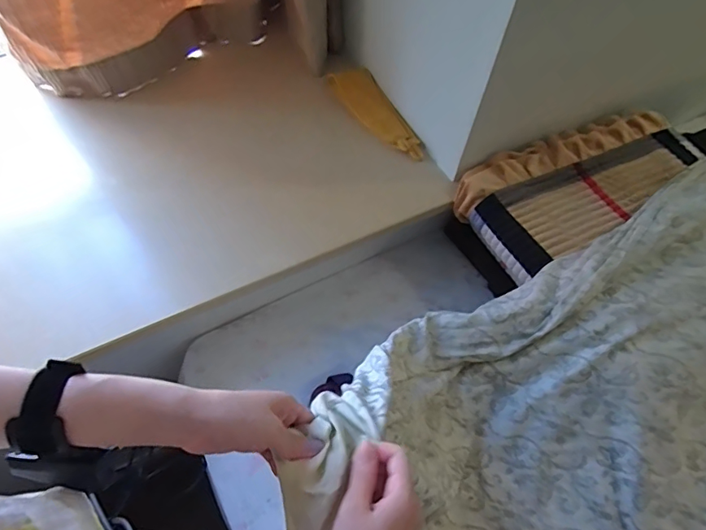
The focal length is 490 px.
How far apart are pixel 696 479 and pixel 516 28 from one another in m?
0.708

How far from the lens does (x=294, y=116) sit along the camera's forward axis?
3.327ft

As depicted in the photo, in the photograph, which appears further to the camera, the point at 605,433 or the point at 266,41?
the point at 266,41

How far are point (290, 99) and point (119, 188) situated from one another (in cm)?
39.9

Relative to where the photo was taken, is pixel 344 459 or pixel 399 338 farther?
pixel 399 338

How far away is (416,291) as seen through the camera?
37.26 inches

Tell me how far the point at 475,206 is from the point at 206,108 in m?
0.574

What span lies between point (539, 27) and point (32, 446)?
76.4 centimetres

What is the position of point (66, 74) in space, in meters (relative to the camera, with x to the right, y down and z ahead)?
(-0.557, -0.370, 0.948)

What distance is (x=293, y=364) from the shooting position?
0.875 metres

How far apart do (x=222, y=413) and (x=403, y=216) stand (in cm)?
59.2

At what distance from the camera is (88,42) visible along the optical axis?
3.036ft

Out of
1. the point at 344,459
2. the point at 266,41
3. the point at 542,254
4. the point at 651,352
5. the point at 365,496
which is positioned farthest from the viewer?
the point at 266,41

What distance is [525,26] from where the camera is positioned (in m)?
0.680

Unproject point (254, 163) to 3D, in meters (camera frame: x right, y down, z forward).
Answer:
(-0.186, -0.191, 0.920)

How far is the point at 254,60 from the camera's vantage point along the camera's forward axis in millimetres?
1112

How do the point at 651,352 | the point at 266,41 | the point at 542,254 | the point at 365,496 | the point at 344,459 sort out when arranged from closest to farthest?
the point at 365,496 < the point at 344,459 < the point at 651,352 < the point at 542,254 < the point at 266,41

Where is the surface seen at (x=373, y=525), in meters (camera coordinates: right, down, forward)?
(0.014, 0.178, 0.334)

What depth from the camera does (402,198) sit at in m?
0.896

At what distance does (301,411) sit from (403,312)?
532 millimetres

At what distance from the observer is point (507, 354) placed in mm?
743

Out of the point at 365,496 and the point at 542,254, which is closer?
the point at 365,496

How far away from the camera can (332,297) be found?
945 mm
